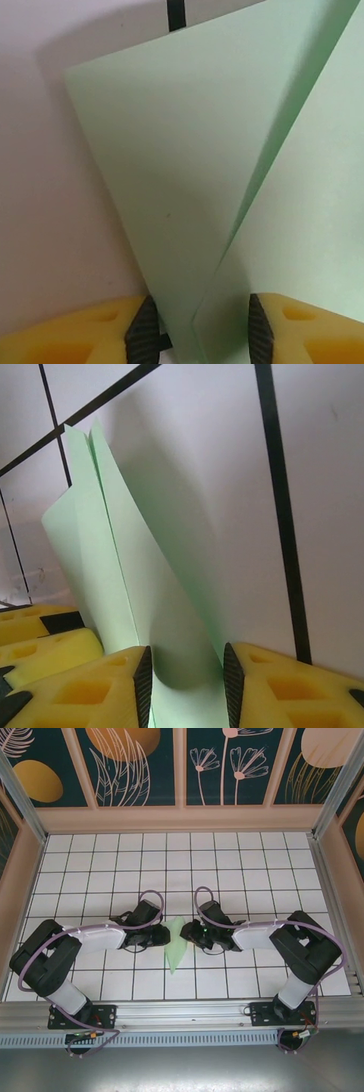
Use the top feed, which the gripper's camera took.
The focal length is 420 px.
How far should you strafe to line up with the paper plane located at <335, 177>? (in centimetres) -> Measured sideways from the fingers, the position of the paper plane located at <335, 177> is 3.5 centimetres to the right.
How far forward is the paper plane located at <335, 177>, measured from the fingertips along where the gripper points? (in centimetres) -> The paper plane located at <335, 177> lies ahead of the gripper tips, along the gripper axis, by 2.7 centimetres.
